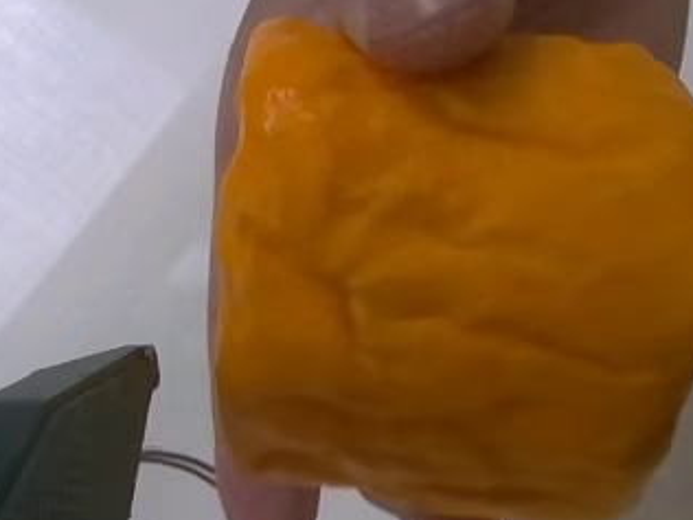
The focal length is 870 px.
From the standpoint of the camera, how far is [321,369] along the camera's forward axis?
0.291 feet

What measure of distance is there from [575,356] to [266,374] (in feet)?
0.10

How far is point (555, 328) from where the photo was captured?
85mm

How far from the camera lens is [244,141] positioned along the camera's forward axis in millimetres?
92

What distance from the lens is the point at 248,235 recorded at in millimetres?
88

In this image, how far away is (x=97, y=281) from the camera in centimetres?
59.7

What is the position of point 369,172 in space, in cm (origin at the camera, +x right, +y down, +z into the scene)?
(0.2, -0.9, 8.7)

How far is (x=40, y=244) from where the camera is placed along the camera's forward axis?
59.7cm

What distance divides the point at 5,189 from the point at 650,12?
53.2 centimetres

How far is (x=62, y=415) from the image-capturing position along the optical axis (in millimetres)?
78

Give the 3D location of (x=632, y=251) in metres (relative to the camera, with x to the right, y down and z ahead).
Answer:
(0.029, -0.001, 0.085)

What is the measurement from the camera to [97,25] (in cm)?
59.9

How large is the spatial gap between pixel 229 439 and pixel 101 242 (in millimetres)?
523

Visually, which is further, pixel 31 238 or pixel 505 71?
pixel 31 238

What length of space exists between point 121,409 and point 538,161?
5.1 cm

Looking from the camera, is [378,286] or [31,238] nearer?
[378,286]

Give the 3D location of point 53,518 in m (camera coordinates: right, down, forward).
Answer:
(-0.026, 0.023, 0.075)

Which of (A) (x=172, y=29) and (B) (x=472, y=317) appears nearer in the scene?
(B) (x=472, y=317)

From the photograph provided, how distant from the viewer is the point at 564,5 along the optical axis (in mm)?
144

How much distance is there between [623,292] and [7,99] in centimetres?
58.2
